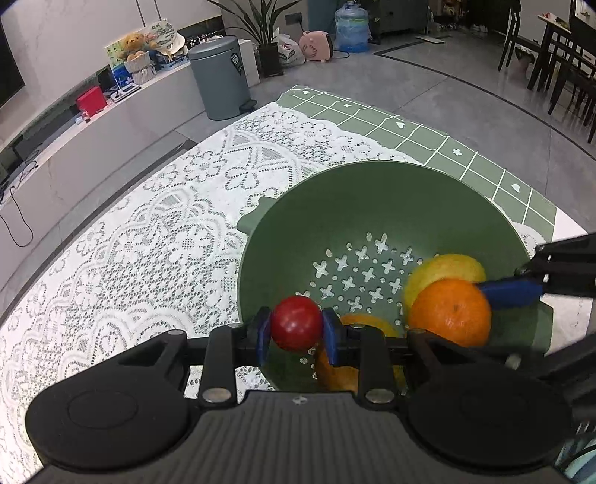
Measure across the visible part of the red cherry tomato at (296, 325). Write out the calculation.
Real span ≈ 3.0 cm
Edge pixels: (295, 351), (298, 295)
Span in pixels = √((298 - 295)² + (351 - 295)²) = 56 px
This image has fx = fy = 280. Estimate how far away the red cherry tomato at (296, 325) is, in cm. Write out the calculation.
Distance = focal length × real span / span in pixels = 280 × 3.0 / 56 = 15.0 cm
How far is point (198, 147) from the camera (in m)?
0.395
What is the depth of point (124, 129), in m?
1.070
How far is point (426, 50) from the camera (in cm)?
183.5
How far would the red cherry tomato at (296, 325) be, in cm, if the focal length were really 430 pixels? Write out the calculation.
Distance = focal length × real span / span in pixels = 430 × 3.0 / 56 = 23.0 cm
